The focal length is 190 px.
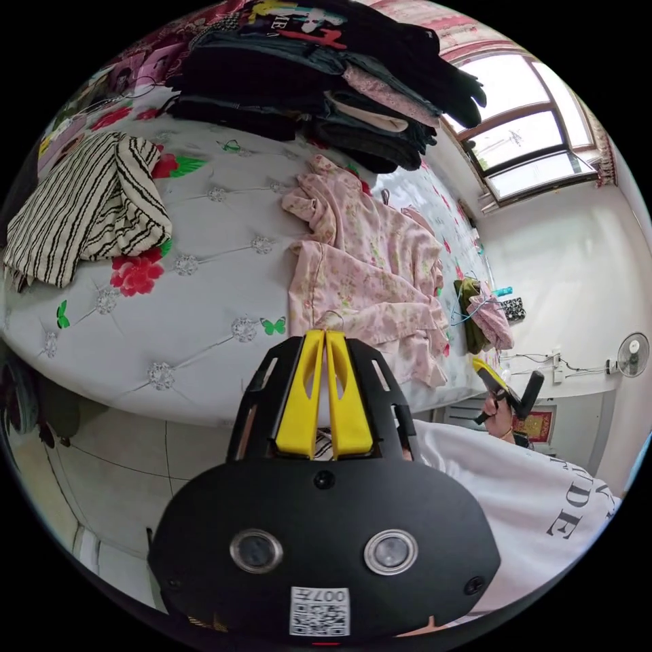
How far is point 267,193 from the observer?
0.31 metres

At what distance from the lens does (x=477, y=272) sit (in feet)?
4.37

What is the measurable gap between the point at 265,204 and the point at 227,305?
0.702ft

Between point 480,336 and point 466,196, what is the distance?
6.755ft

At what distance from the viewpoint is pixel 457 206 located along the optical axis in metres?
1.54

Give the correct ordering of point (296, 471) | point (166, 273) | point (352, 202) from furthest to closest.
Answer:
point (352, 202), point (166, 273), point (296, 471)

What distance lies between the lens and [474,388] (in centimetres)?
84.3

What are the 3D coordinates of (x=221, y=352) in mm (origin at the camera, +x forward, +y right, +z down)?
(234, -145, 28)

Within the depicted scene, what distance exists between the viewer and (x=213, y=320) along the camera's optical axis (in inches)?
9.29

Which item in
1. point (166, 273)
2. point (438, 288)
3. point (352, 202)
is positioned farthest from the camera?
point (438, 288)

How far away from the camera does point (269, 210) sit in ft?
1.02

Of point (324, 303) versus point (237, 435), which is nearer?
point (237, 435)

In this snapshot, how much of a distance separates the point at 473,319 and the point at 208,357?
0.98 m

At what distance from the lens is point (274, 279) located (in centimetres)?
30.1

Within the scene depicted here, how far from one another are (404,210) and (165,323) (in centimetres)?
76.4

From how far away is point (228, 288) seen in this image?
10.08 inches

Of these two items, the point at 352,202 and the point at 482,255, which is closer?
the point at 352,202

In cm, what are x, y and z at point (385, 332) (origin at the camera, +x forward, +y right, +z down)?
(38.2, 11.7, 0.2)

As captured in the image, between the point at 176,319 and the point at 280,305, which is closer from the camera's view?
the point at 176,319

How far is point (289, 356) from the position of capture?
97mm

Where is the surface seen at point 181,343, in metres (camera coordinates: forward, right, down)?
(0.205, -0.191, 0.015)

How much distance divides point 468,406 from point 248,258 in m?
2.45

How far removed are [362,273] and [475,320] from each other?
0.70 m
